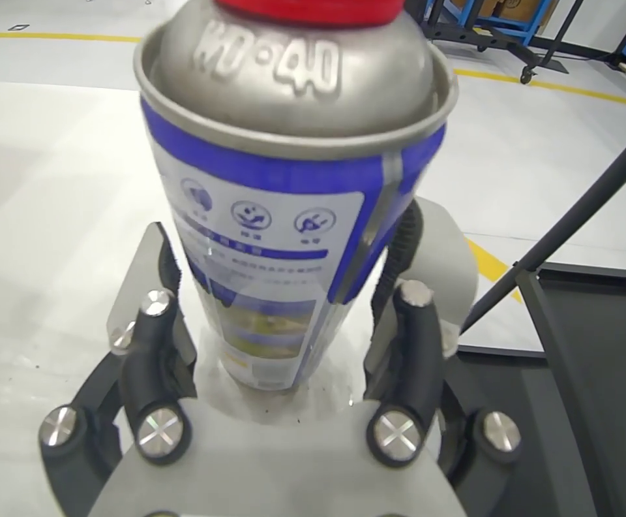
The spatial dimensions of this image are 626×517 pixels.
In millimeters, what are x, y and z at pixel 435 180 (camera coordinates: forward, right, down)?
(1298, 499, -319)

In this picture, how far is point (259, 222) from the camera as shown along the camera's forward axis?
0.202 ft

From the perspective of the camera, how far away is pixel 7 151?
0.239 meters

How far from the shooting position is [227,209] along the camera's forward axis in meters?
0.060

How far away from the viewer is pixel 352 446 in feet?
0.197

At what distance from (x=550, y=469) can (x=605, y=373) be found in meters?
0.334

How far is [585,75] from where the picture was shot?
2416mm

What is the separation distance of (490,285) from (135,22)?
285.7cm

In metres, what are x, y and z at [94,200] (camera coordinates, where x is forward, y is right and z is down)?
(0.222, -0.170, -0.043)

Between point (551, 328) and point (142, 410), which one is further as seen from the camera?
point (551, 328)

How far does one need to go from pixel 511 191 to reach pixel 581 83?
1887 millimetres

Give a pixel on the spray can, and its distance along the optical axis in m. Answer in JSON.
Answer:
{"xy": [289, 148], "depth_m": 0.049}

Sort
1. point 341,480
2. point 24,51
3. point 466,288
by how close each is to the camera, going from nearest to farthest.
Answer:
point 341,480, point 466,288, point 24,51

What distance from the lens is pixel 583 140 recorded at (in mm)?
1700

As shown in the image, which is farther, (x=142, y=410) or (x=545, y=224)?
(x=545, y=224)

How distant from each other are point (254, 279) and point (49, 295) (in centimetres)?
18.2

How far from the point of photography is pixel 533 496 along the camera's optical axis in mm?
593

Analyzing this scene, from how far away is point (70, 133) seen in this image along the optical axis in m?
0.261
